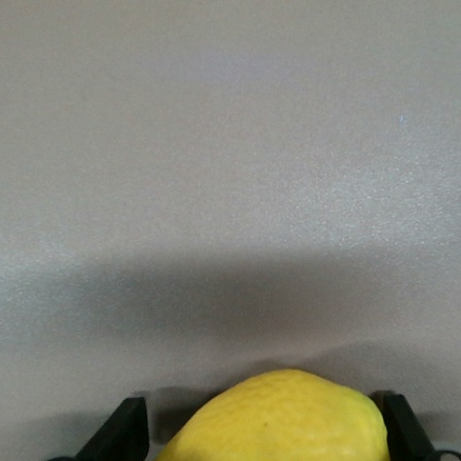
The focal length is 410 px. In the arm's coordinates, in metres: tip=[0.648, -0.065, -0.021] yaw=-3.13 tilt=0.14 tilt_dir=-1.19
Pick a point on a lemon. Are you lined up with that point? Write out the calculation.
Lemon: at (288, 437)
Spot straight below the gripper: (266, 402)
Error right in the picture: about 0.011 m
Error up in the picture: about 0.008 m (as if seen from straight overhead; perspective puts the point's pixel below the landing spot)
Picture right, in the arm's axes = (cos(yaw), sin(yaw)) = (cos(-3.13), sin(-3.13)) = (-1.000, -0.012)
Picture up, in the arm's axes = (-sin(yaw), cos(yaw)) = (0.012, -1.000)
Move = error right * picture right + error up * picture up = 0.011 * (-1.000, -0.012) + 0.008 * (0.012, -1.000) = (-0.011, -0.008) m
Goal = tip + move = (0.648, -0.065) + (-0.011, -0.008) = (0.637, -0.073) m
Length of the move = sqrt((-0.011)^2 + (-0.008)^2) = 0.014 m
Lined up (within 0.02 m)? 0.014 < 0.02, so yes
